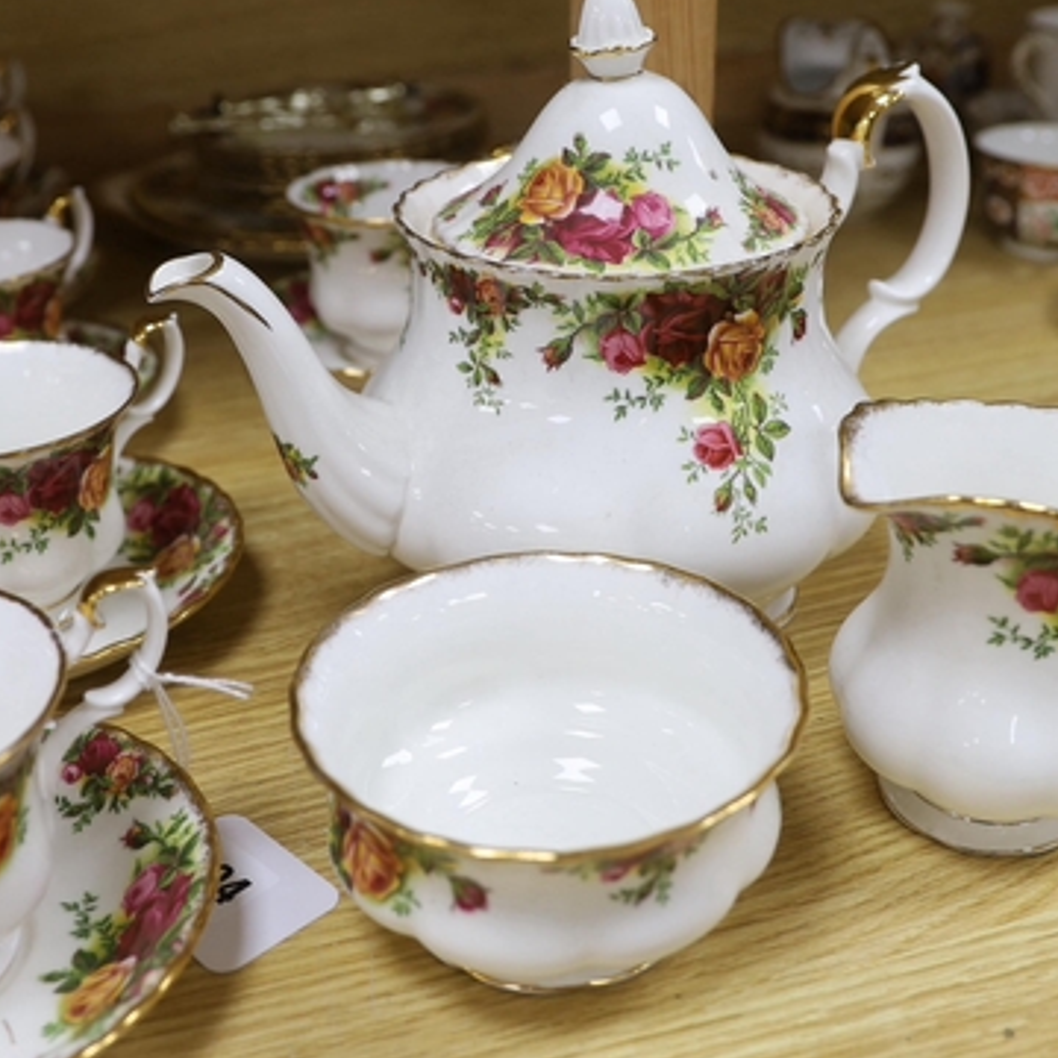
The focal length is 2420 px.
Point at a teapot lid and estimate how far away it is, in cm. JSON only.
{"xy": [621, 171], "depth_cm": 73.1}
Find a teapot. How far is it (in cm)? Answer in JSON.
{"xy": [606, 336], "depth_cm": 71.9}
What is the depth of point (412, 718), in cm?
71.0
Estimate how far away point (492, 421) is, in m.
0.735
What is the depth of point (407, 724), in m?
0.709
